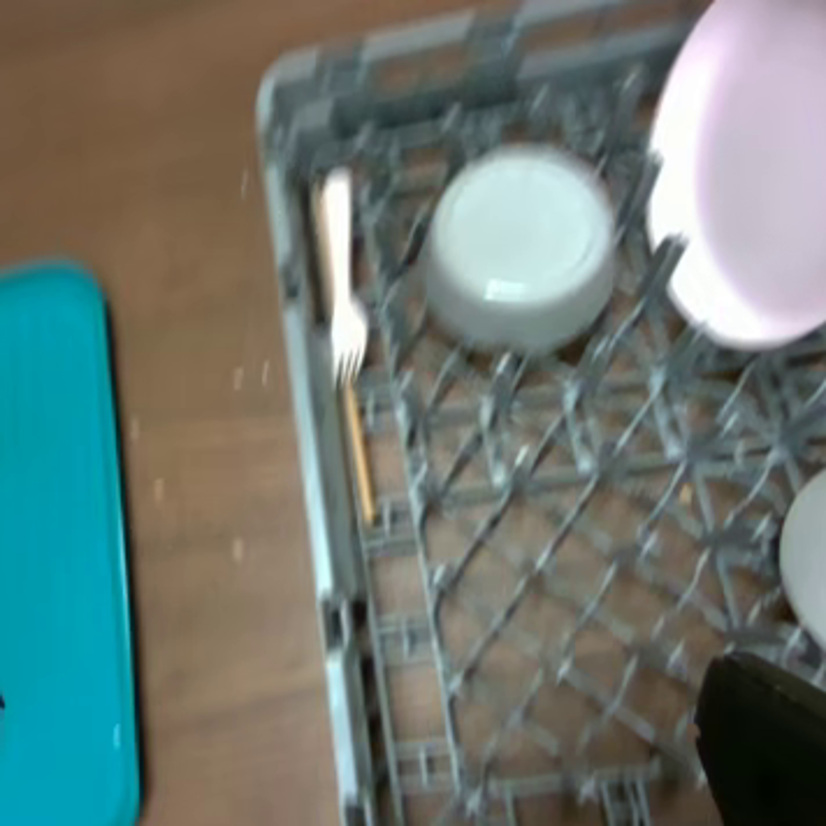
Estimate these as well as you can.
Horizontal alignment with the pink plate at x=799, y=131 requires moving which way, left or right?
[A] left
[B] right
[B]
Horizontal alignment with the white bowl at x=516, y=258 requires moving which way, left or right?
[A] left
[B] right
[B]
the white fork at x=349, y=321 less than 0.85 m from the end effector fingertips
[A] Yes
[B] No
[A]
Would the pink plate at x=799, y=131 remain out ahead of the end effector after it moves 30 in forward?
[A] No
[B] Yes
[A]
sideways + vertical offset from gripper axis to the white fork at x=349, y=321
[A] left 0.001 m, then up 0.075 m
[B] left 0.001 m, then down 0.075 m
[B]
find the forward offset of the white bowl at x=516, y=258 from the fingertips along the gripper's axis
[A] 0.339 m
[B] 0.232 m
[A]
